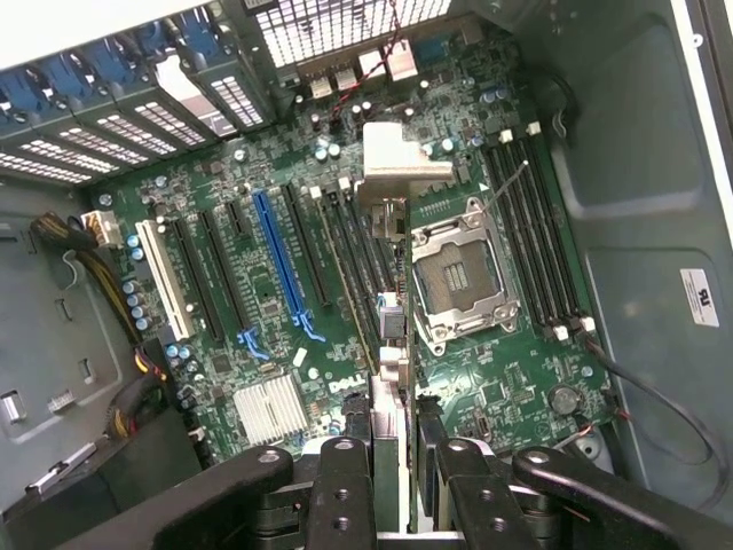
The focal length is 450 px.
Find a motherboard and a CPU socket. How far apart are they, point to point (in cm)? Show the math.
Motherboard: at (255, 269), depth ~ 32.3 cm
CPU socket: at (466, 295), depth ~ 32.7 cm
Gap in the image plane ~ 15.3 cm
Depth gap = 32.7 - 32.3 = 0.4 cm
Straight-line distance = sqrt(gap in the image plane**2 + depth gap**2) = sqrt(15.3**2 + 0.4**2) = 15.3 cm
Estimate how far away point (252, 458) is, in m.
0.106
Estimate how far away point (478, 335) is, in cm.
33.2
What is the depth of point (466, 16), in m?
0.288
